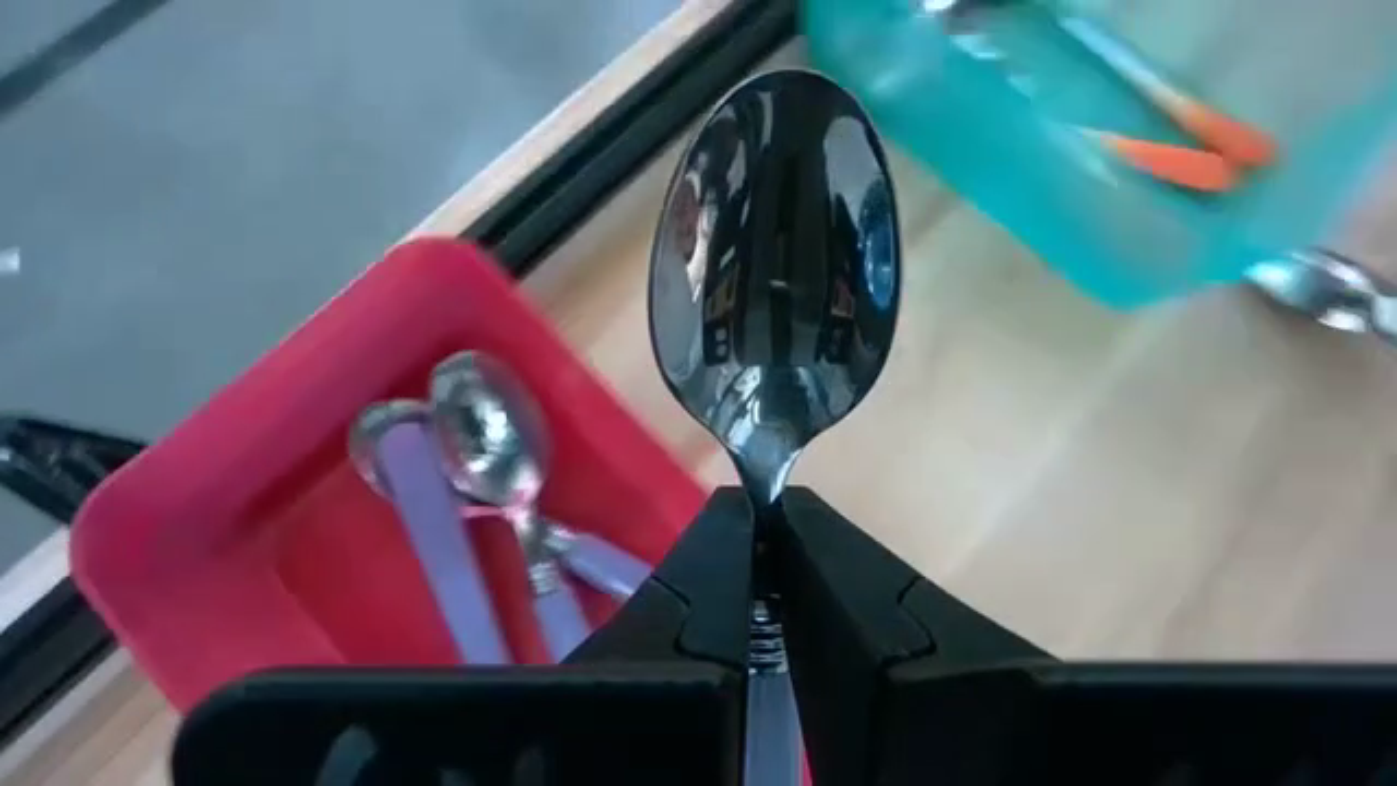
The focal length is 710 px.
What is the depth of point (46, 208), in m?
1.02
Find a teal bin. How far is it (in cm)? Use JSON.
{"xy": [1288, 64], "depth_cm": 29.4}
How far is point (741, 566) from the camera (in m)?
0.08
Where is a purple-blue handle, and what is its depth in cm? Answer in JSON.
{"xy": [564, 625], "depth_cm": 22.3}
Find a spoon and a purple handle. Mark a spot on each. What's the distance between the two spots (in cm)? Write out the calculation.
Spoon: at (487, 418), depth ≈ 22.3 cm
Purple handle: at (404, 450), depth ≈ 22.6 cm
Difference across the image ≈ 2.9 cm
Depth difference = 22.6 − 22.3 = 0.3 cm
Straight-line distance = √(difference across the image² + depth difference²) = √(2.9² + 0.3²) = 2.9 cm
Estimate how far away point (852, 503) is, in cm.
24.5
